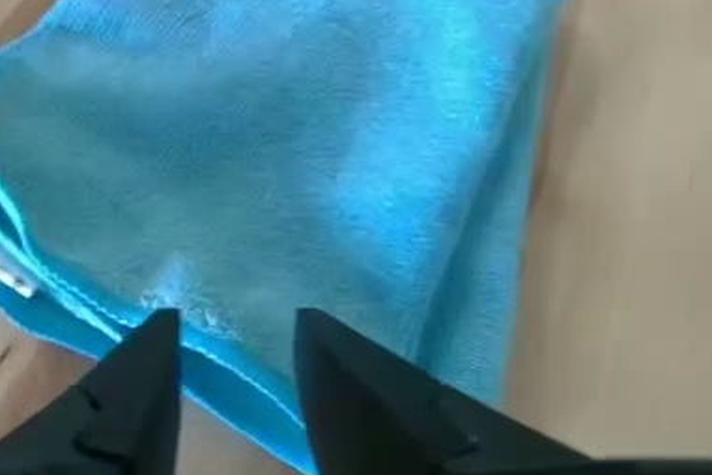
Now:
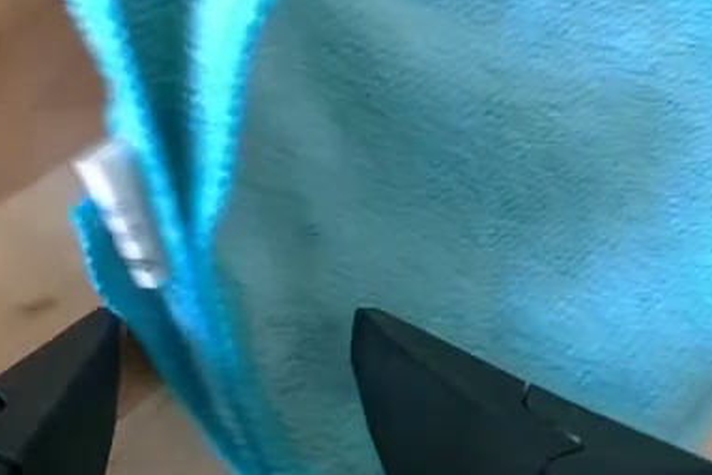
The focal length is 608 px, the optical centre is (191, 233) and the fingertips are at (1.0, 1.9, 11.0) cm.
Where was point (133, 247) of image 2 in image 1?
[8, 277]
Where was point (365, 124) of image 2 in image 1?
[144, 142]
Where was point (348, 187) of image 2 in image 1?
[149, 182]
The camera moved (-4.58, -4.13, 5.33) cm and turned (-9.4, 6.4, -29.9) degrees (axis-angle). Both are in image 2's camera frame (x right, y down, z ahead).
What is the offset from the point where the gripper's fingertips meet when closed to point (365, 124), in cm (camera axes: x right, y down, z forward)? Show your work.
In image 1: (144, 142)
Lens distortion: small
With the camera's turn undone = (144, 142) rotated by (9.4, -6.4, 29.9) degrees = (156, 9)
Parallax in x = 156 - 365 = -209 px
Pixels from centre = 156 - 191 = -35 px
Depth = (focal length * move right - pixels from centre * move ahead) / parallax = (608 * (-4.58) - (-35) * 5.33) / (-209) = (-2784.64 - (-186.55)) / (-209) = -2598.09 / (-209) = 12.4 cm
Right of the camera = (x - centre x) * depth / focal length = (365 - 191) * 12.4 / 608 = 3.5 cm
Down from the camera = (y - centre y) * depth / focal length = (124 - 233) * 12.4 / 608 = -2.2 cm
Offset = (right, down, depth) - fingertips = (3.5, -2.2, 12.4) - (1.0, 1.9, 11.0) = (2.5, -4.1, 1.4) cm
Between the fingers? no
